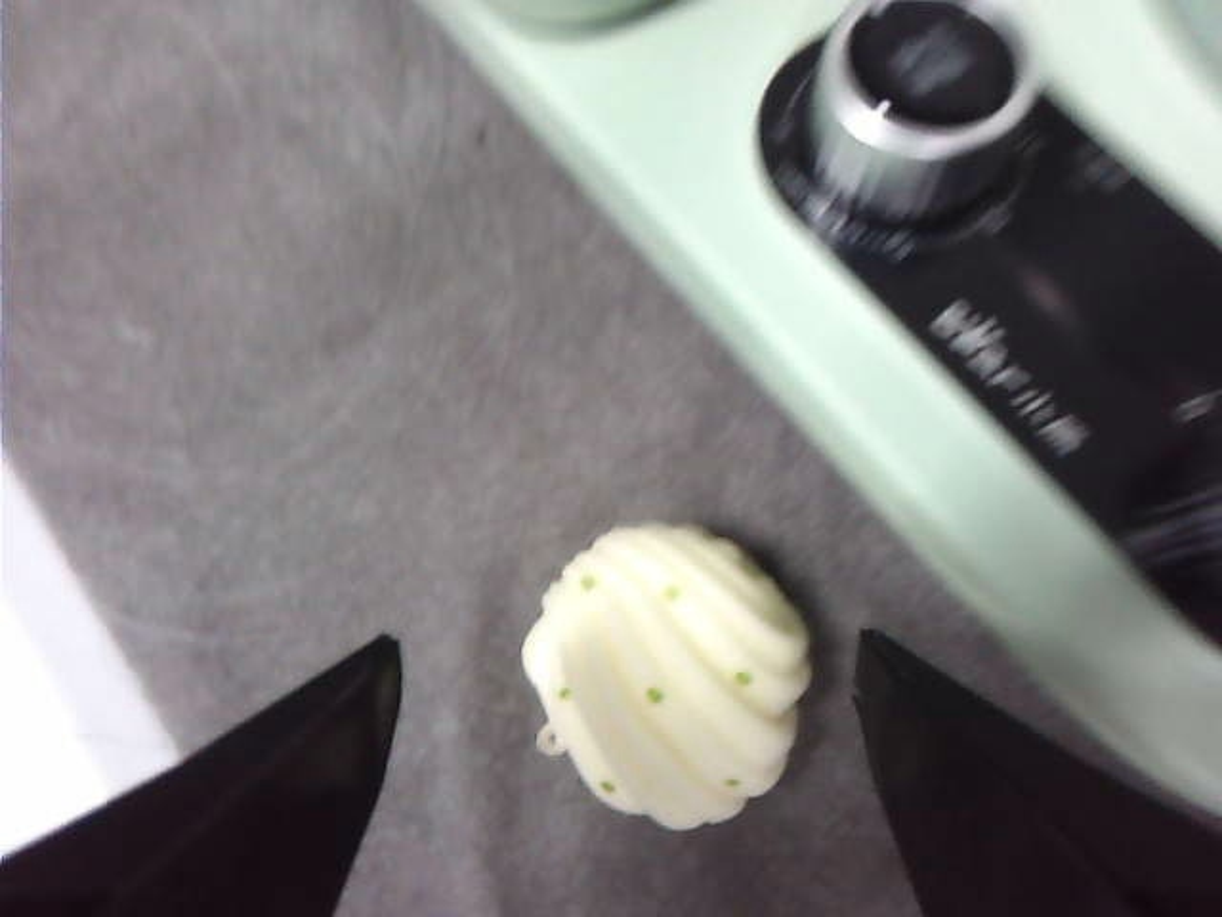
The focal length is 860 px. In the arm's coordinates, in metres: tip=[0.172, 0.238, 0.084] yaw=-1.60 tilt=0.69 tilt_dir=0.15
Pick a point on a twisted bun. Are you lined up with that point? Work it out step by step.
Twisted bun: at (669, 673)
Going straight down, the gripper lands at: (657, 675)
Offset right in the picture ≈ 0.002 m
Offset up in the picture ≈ 0.000 m
Picture right, in the arm's axes = (cos(yaw), sin(yaw)) = (cos(-1.60), sin(-1.60)) = (-0.029, -1.000)
Picture up, in the arm's axes = (-sin(yaw), cos(yaw)) = (1.000, -0.029)
Move = offset right × picture right + offset up × picture up = 0.002 × (-0.029, -1.000) + 0.000 × (1.000, -0.029) = (0.000, -0.002) m
Target = tip + move = (0.172, 0.238) + (0.000, -0.002) = (0.172, 0.236) m
Distance to move = √(0.000² + (-0.002)²) = 0.002 m
Lined up (within 0.02 m)? 0.002 < 0.02, so yes
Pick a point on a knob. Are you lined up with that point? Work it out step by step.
Knob: at (923, 96)
Going straight down, the gripper lands at: (657, 675)
Offset right in the picture ≈ 0.046 m
Offset up in the picture ≈ 0.083 m
Picture right, in the arm's axes = (cos(yaw), sin(yaw)) = (cos(-1.60), sin(-1.60)) = (-0.029, -1.000)
Picture up, in the arm's axes = (-sin(yaw), cos(yaw)) = (1.000, -0.029)
Move = offset right × picture right + offset up × picture up = 0.046 × (-0.029, -1.000) + 0.083 × (1.000, -0.029) = (0.082, -0.048) m
Target = tip + move = (0.172, 0.238) + (0.082, -0.048) = (0.254, 0.190) m
Distance to move = √(0.082² + (-0.048)²) = 0.095 m
Lined up (within 0.02 m)? 0.095 ≥ 0.02, so no
